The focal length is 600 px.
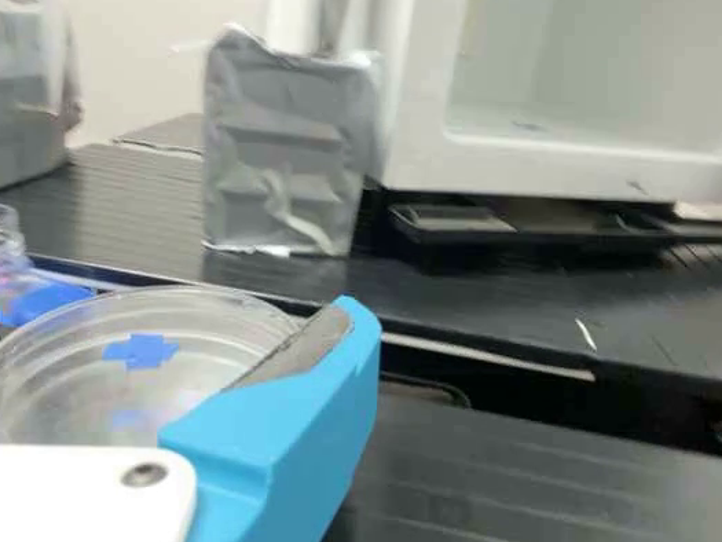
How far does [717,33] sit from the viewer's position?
490mm

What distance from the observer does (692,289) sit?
15.44 inches

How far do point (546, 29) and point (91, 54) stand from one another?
0.86 metres

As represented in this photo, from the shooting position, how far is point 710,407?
0.30 m

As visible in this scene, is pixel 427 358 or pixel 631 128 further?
pixel 631 128

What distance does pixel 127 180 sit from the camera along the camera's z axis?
0.46 meters

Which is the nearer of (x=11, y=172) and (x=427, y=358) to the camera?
(x=427, y=358)

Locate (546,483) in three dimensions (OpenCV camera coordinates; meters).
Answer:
(0.059, 0.068, 0.196)

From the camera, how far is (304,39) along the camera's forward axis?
31.4 centimetres

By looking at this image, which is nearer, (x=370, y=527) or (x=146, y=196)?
(x=370, y=527)

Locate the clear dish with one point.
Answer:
[216, 336]

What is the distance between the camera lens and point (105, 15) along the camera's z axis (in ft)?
3.56

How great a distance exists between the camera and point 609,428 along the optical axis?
306 millimetres

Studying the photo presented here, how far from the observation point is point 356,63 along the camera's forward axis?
32.3 centimetres

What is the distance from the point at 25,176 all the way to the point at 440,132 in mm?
296

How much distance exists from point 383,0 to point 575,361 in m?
0.23

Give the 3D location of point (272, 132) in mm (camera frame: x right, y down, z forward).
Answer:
(-49, -77, 331)

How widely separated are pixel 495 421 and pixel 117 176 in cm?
36.6
